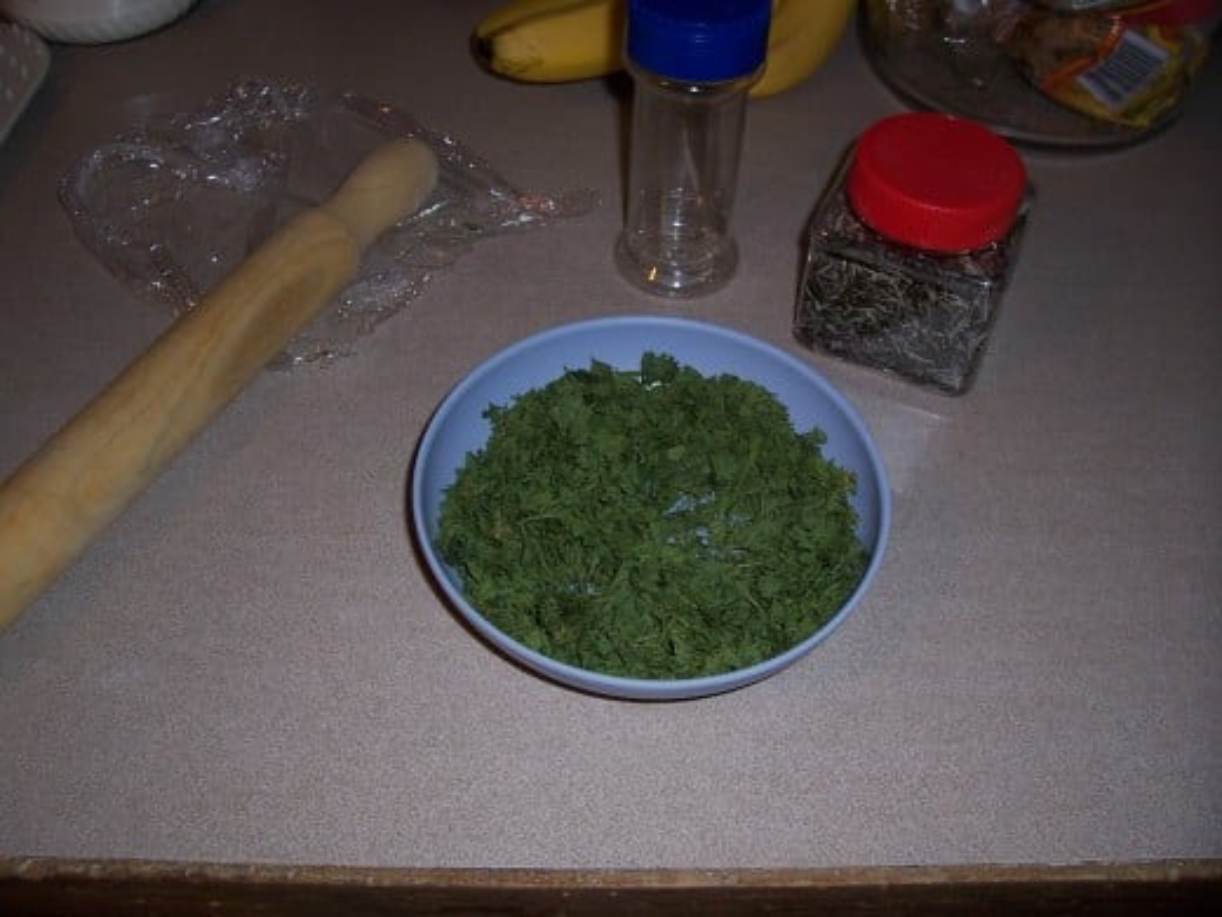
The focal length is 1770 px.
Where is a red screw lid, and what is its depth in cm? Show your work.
Position in the image: (936, 182)
Opposite edges: (851, 168), (1021, 196)
Span in pixels = √((1021 − 851)² + (196 − 168)²) = 172 px
Physical span ≈ 5.4 cm
Depth = focal length × physical span ÷ span in pixels = 1770 × 5.4 ÷ 172 = 55.6 cm
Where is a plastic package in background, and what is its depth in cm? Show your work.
Position in the image: (269, 177)
Opposite edges: (62, 191), (588, 210)
Span in pixels = √((588 − 62)² + (210 − 191)²) = 526 px
Physical span ≈ 20.0 cm
Depth = focal length × physical span ÷ span in pixels = 1770 × 20.0 ÷ 526 = 67.3 cm
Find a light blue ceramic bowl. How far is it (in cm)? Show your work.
Position in the image: (628, 353)
Opposite edges: (417, 462), (877, 462)
Span in pixels = 877 − 417 = 460 px
Physical span ≈ 15.0 cm
Depth = focal length × physical span ÷ span in pixels = 1770 × 15.0 ÷ 460 = 57.7 cm
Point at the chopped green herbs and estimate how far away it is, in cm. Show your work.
Position in the image: (654, 523)
Opposite edges: (442, 504), (865, 551)
Span in pixels = √((865 − 442)² + (551 − 504)²) = 426 px
Physical span ≈ 13.0 cm
Depth = focal length × physical span ÷ span in pixels = 1770 × 13.0 ÷ 426 = 54.0 cm
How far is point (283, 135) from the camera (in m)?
0.693
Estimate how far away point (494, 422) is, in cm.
56.9
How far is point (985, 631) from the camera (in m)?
0.549
